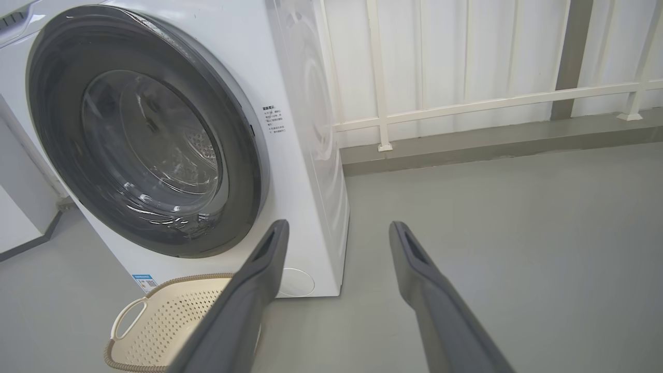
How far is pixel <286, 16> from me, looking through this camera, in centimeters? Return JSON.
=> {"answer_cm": 43.7}
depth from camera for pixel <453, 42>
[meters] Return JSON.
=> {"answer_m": 1.058}
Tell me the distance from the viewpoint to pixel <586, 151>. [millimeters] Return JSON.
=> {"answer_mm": 1052}
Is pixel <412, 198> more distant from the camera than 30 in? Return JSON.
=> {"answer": true}
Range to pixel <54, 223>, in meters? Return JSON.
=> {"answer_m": 1.321}
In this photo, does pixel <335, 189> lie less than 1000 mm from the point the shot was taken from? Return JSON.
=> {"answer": true}
